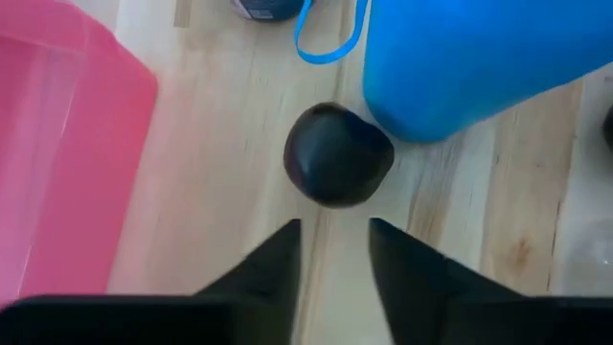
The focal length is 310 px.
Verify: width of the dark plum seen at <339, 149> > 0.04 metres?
Yes.
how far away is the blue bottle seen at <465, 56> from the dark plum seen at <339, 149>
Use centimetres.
Roughly 7.6 centimetres in a straight line.
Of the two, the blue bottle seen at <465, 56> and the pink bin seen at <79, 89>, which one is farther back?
The farther one is the pink bin.
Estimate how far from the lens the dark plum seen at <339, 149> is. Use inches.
Somewhere near 5.8 inches.
